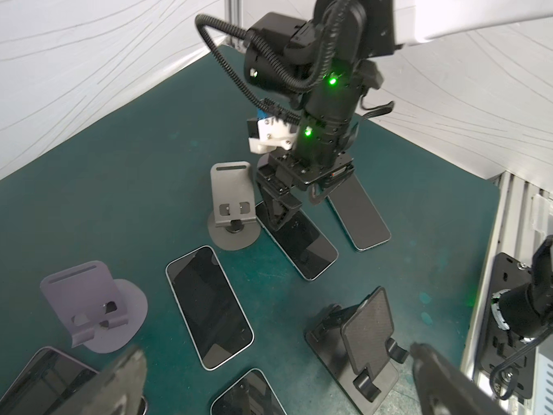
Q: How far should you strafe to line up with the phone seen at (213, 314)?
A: Something like 8.8 centimetres to the left.
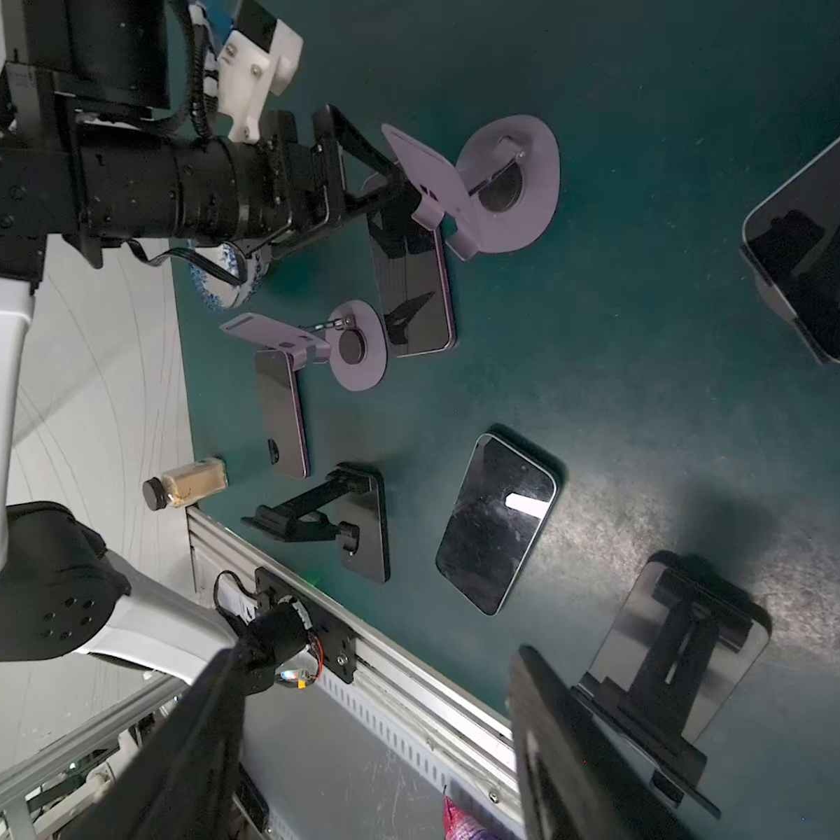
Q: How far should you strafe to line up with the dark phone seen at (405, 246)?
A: Something like 2.9 centimetres to the right.
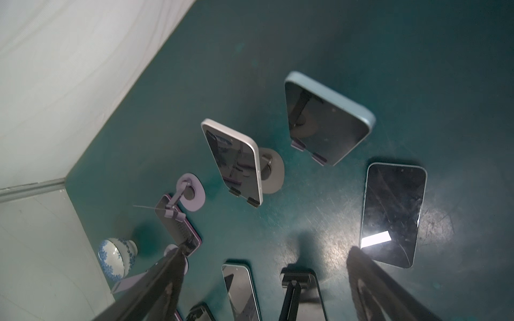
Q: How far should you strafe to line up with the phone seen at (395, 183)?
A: Something like 19.1 centimetres to the right.
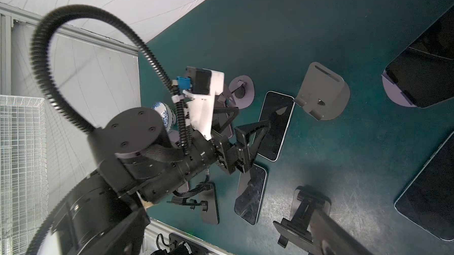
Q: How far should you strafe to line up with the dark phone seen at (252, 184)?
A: Something like 6.8 centimetres to the right.
